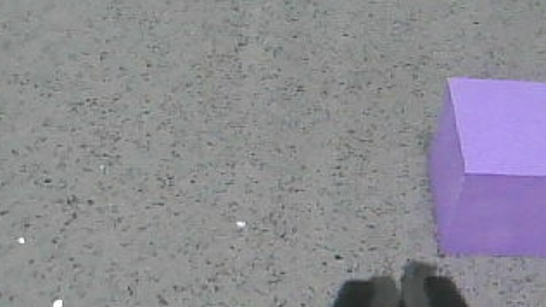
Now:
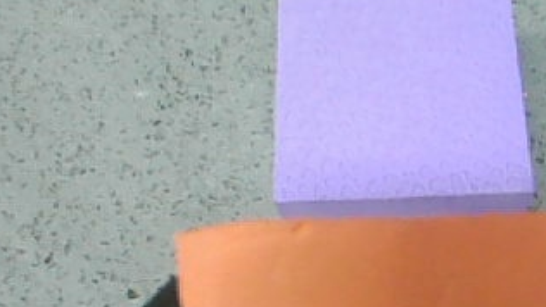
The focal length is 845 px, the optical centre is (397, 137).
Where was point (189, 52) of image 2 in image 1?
[352, 131]
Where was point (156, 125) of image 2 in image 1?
[338, 168]
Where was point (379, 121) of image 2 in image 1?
[515, 142]
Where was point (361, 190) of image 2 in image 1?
[512, 171]
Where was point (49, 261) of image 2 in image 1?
[283, 236]
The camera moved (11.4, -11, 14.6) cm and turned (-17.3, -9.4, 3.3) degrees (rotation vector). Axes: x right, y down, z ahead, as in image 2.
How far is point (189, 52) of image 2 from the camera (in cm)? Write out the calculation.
Same point in image 1: (352, 131)
Lens distortion: small
Without the rotation = (352, 131) rotated by (17.3, 9.4, -3.3) degrees = (485, -135)
Disparity in x = 485 - 189 = 296 px
Pixels from centre = 485 - 397 = 88 px
Depth = (focal length · move right - pixels from centre · move ahead) / disparity = (845 · 11.4 - 88 · 14.6) / 296 = (9633 - 1284.8) / 296 = 8348.2 / 296 = 28.2 cm
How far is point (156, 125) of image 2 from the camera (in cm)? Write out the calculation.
Same point in image 1: (338, 168)
Lens distortion: small
Without the rotation = (338, 168) rotated by (17.3, 9.4, -3.3) degrees = (473, -94)
Disparity in x = 473 - 156 = 317 px
Pixels from centre = 473 - 397 = 76 px
Depth = (focal length · move right - pixels from centre · move ahead) / disparity = (845 · 11.4 - 76 · 14.6) / 317 = (9633 - 1109.6) / 317 = 8523.4 / 317 = 26.9 cm
